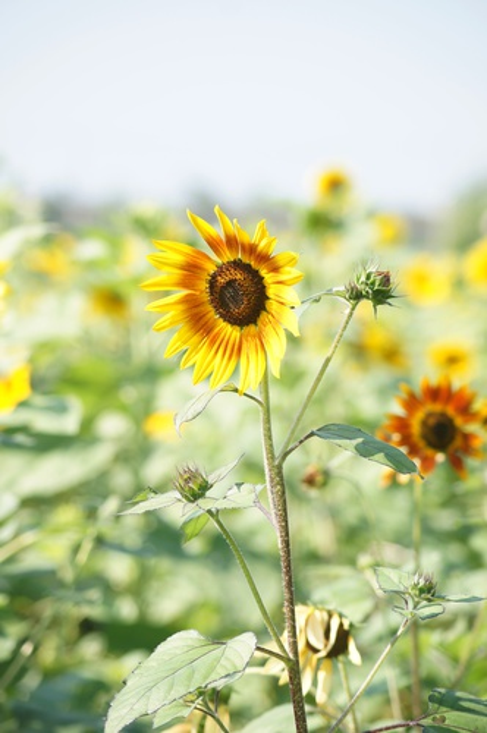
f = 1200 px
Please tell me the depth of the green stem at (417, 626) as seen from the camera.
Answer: Approximately 105.0 cm.
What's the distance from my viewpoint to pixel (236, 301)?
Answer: It's 84.7 cm away.
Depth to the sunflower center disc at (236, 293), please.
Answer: 84.8 cm or so.
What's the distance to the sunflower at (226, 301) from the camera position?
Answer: Close to 85.0 cm.
